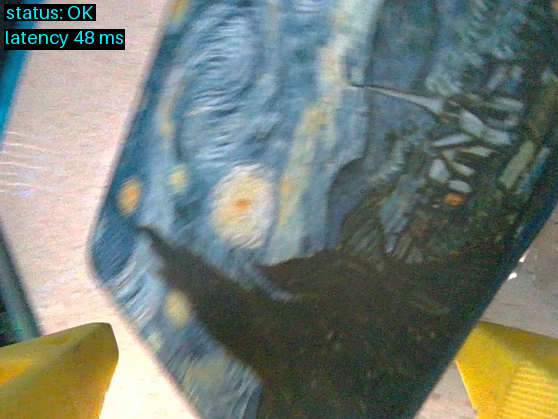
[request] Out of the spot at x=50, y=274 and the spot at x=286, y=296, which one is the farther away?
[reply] The spot at x=50, y=274.
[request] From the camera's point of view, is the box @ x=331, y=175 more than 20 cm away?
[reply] No.
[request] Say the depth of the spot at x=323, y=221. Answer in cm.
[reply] 8.1 cm.
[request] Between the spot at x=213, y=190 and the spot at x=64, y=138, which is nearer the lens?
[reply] The spot at x=213, y=190.
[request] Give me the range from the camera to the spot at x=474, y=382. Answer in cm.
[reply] 8.6 cm.
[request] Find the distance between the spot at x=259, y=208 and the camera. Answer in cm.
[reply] 9.0 cm.
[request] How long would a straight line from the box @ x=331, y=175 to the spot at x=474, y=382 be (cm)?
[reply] 6.4 cm.
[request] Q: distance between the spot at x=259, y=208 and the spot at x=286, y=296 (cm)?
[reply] 2.4 cm.
